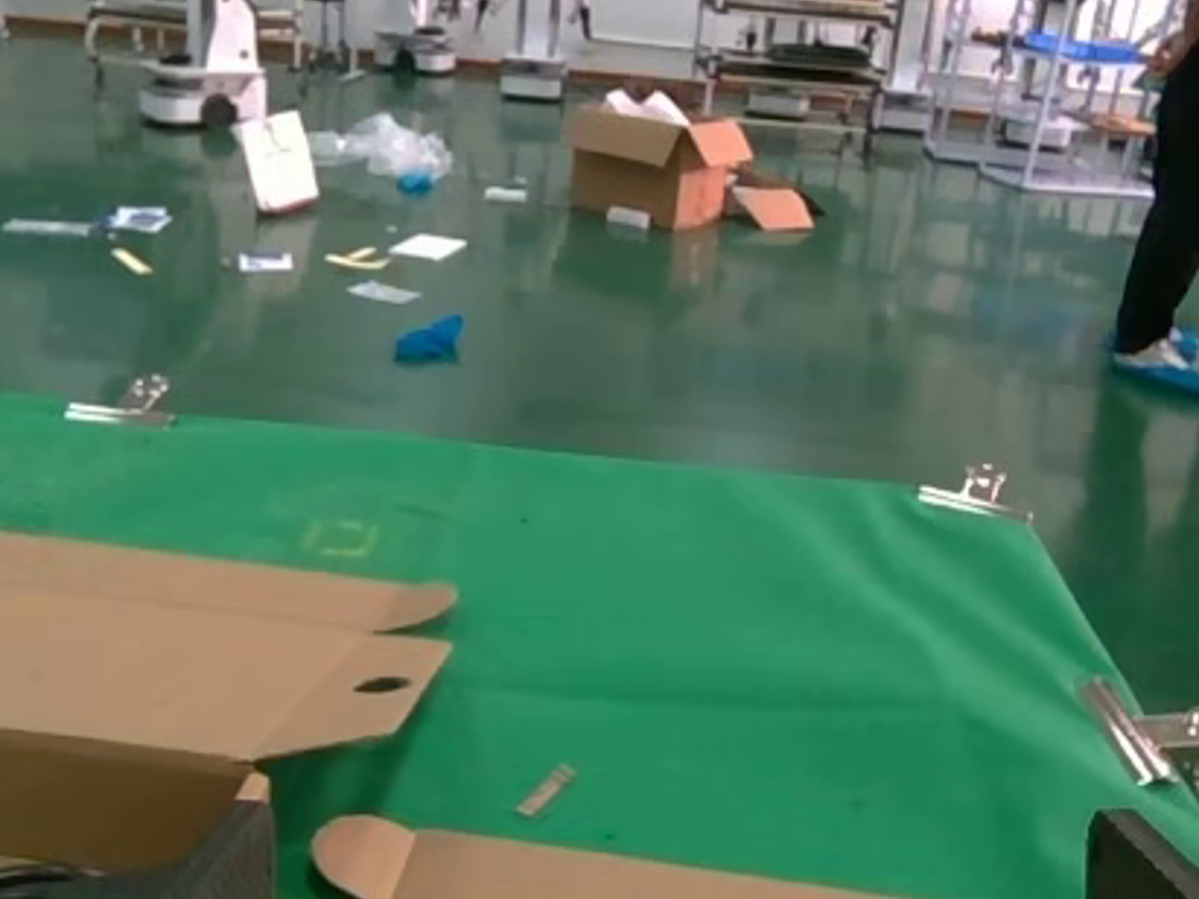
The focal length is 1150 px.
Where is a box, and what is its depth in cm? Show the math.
Pixel: (660, 170)
Edge pixels: (575, 162), (726, 177)
Span in pixels = √((726 - 575)² + (177 - 162)²) = 152 px
Actual span ≈ 58.9 cm
Distance = focal length · actual span / span in pixels = 1150 · 58.9 / 152 = 445.6 cm
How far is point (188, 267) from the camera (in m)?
3.538
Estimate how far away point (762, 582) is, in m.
0.673
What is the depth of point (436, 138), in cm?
541.7
